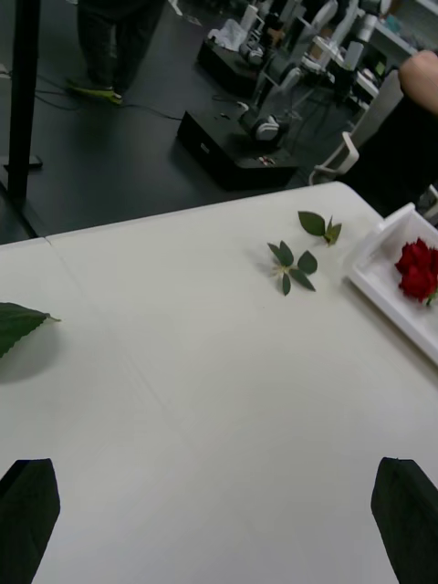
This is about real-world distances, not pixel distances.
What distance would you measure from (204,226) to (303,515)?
0.429m

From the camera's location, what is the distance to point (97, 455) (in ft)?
1.042

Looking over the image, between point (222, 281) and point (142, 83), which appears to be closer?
point (222, 281)

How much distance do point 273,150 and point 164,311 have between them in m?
2.289

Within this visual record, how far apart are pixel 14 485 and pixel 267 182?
2.472 m

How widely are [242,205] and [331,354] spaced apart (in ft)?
1.085

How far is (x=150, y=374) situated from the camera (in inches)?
15.36

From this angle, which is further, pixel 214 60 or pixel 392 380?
pixel 214 60

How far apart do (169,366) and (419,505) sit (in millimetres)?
343

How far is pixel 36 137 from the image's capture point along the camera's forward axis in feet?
5.652

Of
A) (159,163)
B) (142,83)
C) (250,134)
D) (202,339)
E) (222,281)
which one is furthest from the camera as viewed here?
(142,83)

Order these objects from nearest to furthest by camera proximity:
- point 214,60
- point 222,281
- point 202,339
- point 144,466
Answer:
point 144,466 < point 202,339 < point 222,281 < point 214,60

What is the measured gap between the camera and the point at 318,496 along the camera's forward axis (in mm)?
389

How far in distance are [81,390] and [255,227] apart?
1.447 ft

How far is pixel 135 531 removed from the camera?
29.5 centimetres

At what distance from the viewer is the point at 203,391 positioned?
1.336 feet

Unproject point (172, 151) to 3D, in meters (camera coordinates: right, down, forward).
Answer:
(-0.280, -0.880, 2.221)

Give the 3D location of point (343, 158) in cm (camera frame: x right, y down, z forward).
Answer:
(56.9, -60.4, 160.1)

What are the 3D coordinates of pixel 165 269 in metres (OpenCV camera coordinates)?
(-0.072, -0.032, 0.500)

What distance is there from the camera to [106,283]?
44.1 cm

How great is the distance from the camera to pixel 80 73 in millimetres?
2286

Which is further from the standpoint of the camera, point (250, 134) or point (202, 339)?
point (250, 134)

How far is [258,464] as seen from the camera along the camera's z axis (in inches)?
15.03
